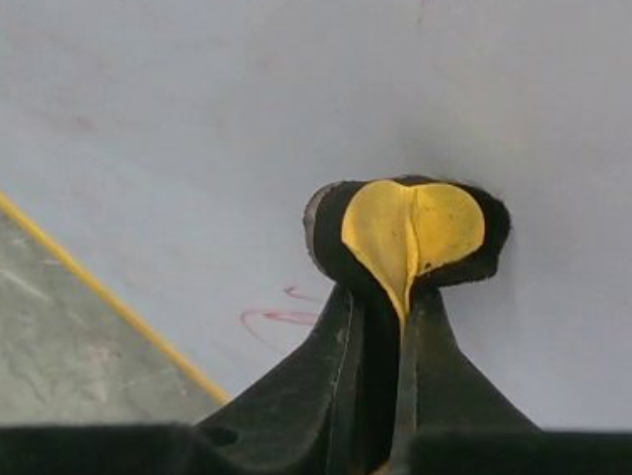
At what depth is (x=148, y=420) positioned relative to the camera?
0.300 m

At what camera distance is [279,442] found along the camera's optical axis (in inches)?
2.94

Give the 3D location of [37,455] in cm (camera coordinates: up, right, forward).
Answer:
(-1.0, -1.2, 3.5)

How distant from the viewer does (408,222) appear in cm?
12.7

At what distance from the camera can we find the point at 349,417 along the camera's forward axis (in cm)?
8.3

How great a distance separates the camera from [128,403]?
0.978ft

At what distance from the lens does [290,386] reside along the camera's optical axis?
94mm

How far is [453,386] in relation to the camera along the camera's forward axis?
0.091 metres

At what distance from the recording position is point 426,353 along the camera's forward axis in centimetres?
10.4

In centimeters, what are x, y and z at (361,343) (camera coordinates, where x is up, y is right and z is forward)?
(-1.6, 0.7, 11.1)

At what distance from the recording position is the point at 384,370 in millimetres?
98
